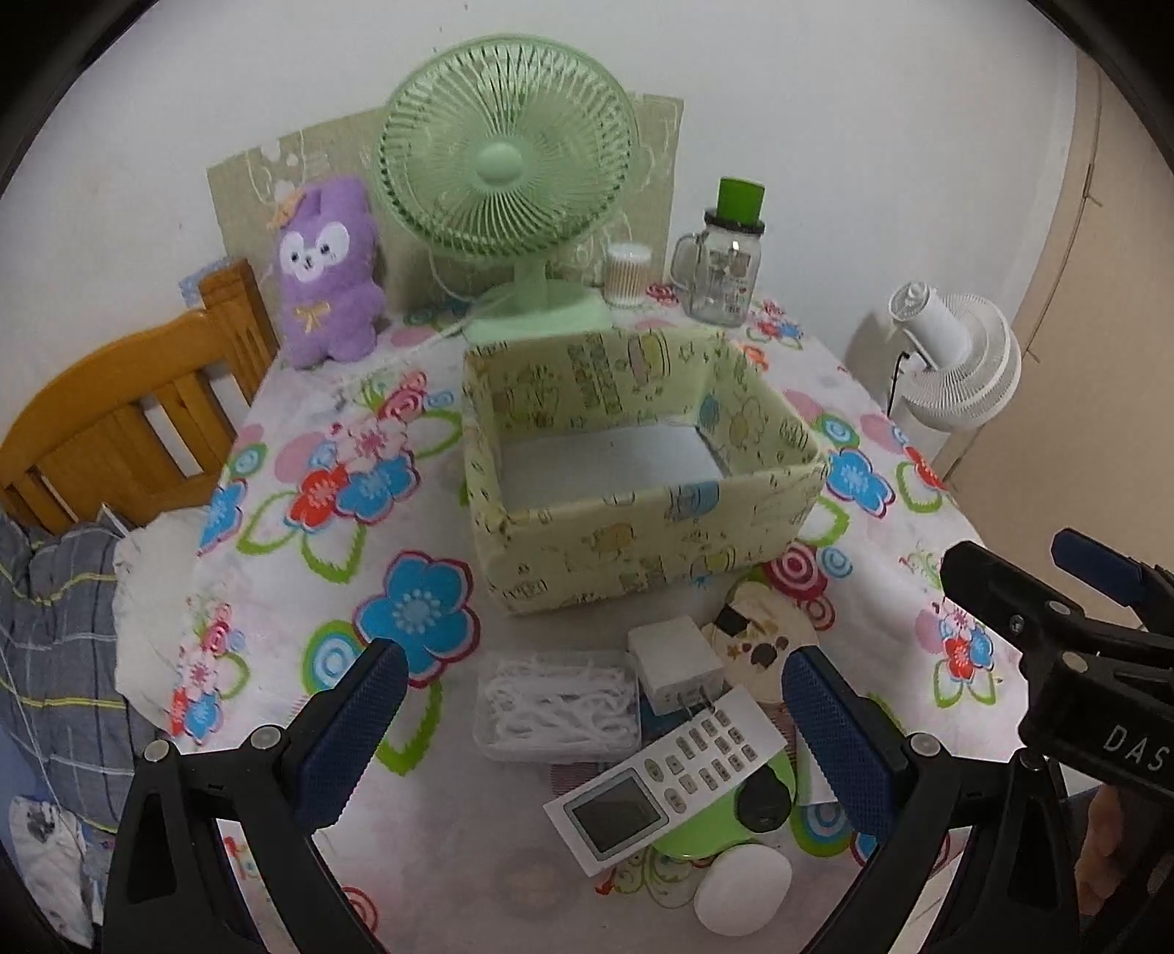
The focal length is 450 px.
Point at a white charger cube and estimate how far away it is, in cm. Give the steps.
Pixel: (675, 661)
Endpoints: (637, 677), (715, 652)
Size in the image = √((715 - 637)² + (677 - 652)²) = 82 px
Physical size ≈ 4.4 cm
Distance = focal length × physical size / size in the image = 450 × 4.4 / 82 = 24.1 cm
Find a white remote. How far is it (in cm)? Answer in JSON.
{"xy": [664, 782], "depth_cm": 19.3}
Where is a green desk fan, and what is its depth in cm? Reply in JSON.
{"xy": [505, 169], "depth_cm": 26.4}
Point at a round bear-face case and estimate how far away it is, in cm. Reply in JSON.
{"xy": [756, 646], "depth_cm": 25.9}
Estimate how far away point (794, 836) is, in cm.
19.2
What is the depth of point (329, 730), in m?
0.070
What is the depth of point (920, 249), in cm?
61.4
